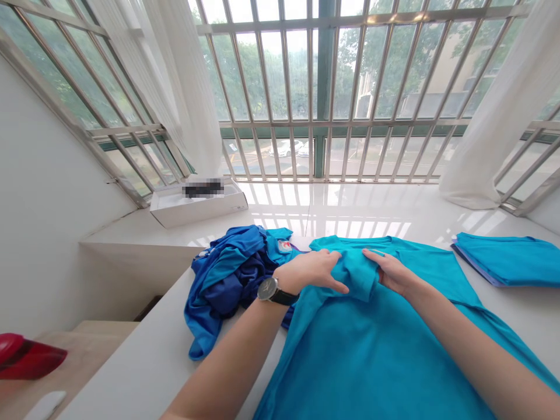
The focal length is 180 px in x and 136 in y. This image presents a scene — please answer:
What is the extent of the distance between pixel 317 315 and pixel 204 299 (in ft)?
0.696

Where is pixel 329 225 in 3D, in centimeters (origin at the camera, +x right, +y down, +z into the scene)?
(41.4, 16.8, 143.6)

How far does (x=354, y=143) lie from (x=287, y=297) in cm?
101.7

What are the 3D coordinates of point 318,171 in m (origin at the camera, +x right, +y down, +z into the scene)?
(0.242, -0.316, 1.090)

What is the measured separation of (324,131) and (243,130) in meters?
0.441

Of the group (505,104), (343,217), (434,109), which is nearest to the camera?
(505,104)

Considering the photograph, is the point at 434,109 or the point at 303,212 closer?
the point at 434,109

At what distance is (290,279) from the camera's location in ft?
0.875

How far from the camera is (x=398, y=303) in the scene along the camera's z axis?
32.6cm

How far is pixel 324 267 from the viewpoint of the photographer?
30.2cm

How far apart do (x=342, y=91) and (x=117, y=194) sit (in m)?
1.210

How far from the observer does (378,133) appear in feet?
2.784

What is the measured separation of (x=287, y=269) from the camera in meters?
0.285

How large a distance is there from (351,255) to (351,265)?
0.036 m

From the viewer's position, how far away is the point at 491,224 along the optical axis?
70.9 centimetres

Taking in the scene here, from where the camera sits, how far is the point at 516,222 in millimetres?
628

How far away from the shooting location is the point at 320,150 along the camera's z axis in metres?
1.016

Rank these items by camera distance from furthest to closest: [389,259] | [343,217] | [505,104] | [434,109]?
1. [343,217]
2. [434,109]
3. [505,104]
4. [389,259]

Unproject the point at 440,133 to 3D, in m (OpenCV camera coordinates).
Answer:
(0.794, -0.504, 0.778)

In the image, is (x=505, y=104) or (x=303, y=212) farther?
(x=303, y=212)

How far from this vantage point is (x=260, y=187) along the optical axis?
4.145 feet

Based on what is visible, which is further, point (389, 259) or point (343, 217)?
point (343, 217)

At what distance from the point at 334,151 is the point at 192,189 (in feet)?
2.669
